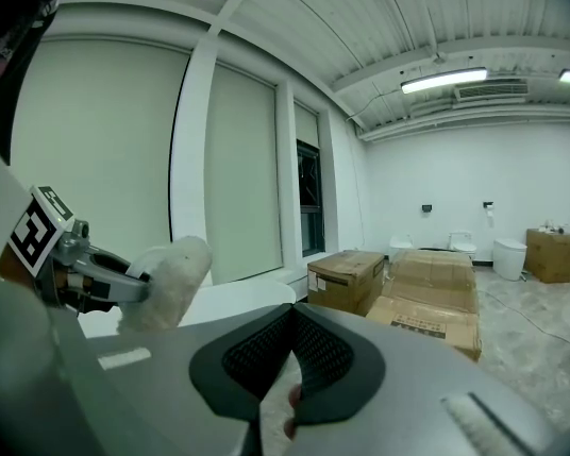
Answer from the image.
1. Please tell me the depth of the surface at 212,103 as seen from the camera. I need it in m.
approx. 1.084 meters
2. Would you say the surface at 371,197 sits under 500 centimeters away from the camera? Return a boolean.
true
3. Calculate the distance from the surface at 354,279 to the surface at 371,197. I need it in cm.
approx. 230.6 centimeters
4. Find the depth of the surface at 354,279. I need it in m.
approx. 0.988 meters
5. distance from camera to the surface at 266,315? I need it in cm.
approx. 9.3 centimeters
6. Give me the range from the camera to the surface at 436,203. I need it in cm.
approx. 197.0 centimeters
